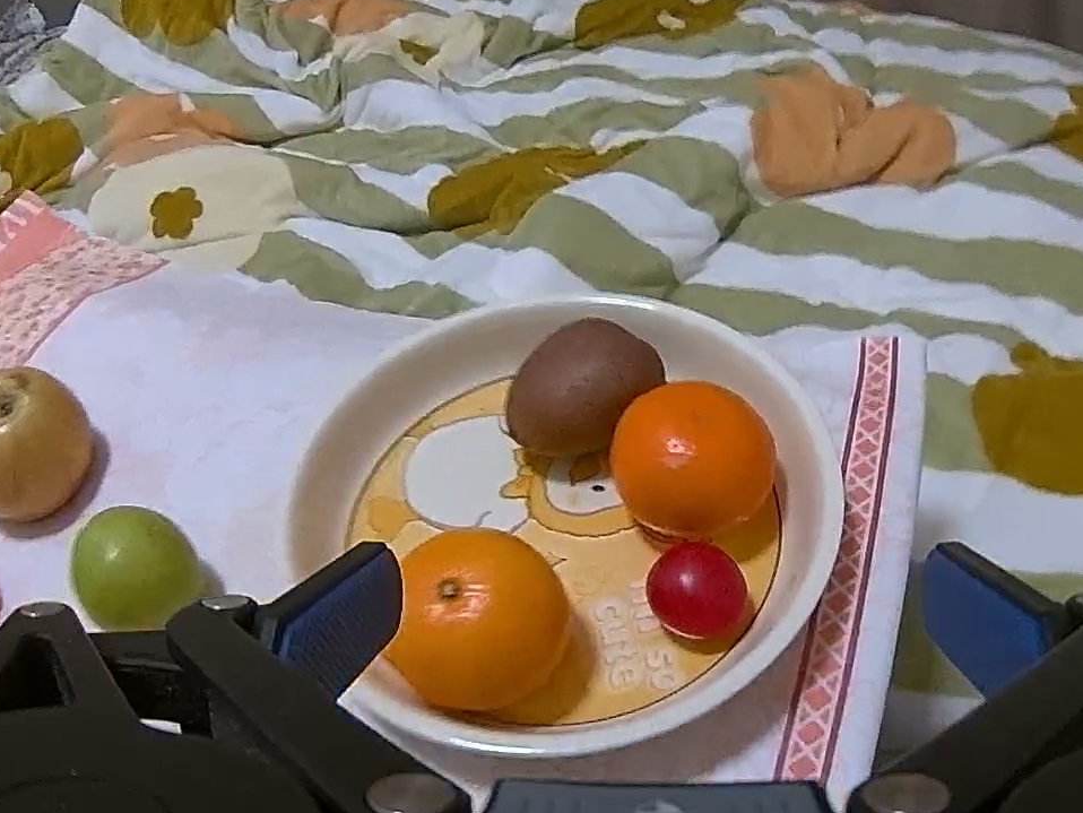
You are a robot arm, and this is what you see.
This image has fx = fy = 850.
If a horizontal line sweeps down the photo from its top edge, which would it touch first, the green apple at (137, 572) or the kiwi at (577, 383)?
the kiwi
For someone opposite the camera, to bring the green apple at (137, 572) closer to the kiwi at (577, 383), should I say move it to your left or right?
left
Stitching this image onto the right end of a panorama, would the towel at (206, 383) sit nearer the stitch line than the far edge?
yes
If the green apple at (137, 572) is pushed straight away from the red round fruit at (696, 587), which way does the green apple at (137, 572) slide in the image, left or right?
left
